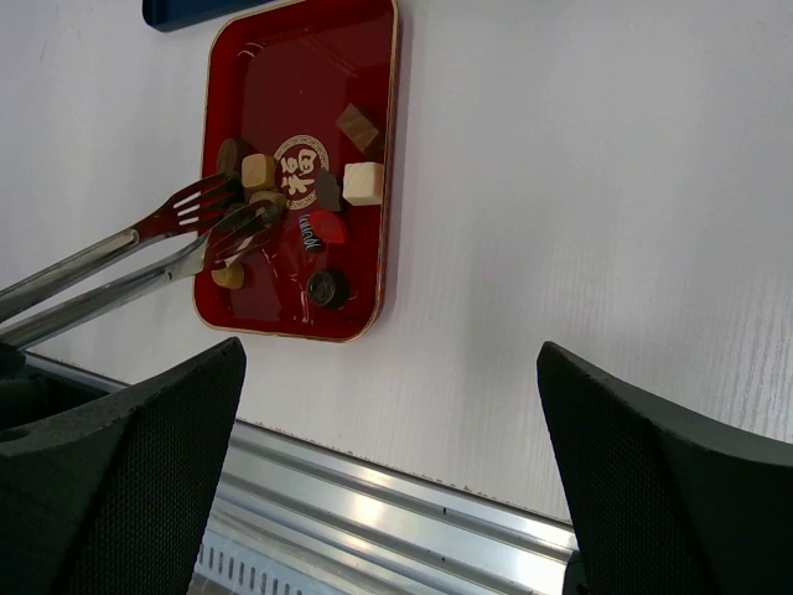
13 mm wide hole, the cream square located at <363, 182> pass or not No.
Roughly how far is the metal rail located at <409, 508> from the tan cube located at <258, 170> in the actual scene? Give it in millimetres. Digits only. 261
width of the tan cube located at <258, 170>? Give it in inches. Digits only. 1.0
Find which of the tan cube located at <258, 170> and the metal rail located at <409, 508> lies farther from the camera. tan cube
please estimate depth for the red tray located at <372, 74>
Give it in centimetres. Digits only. 33.4
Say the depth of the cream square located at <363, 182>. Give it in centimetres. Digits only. 31.6
